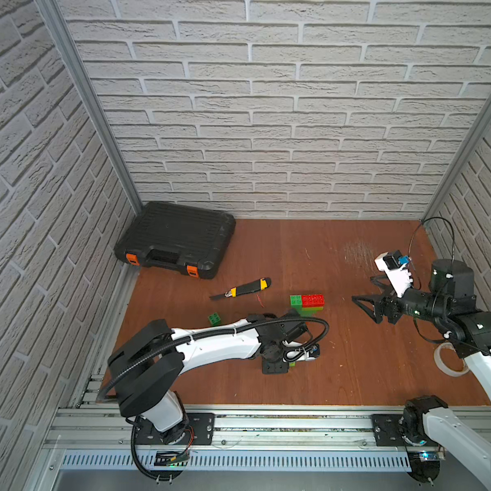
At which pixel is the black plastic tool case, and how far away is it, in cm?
(197, 242), 105.7 cm
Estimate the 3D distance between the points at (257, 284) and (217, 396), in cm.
36.6
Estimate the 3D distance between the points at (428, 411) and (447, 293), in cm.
29.6
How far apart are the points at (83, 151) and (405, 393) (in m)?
1.150
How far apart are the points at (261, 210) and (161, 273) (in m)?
0.472
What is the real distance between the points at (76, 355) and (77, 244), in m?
0.318
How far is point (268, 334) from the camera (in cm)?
60.7
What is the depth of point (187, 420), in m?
0.652
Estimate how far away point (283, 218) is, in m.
1.255
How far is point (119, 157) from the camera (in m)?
1.017
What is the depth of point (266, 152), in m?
1.042
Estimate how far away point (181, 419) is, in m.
0.641
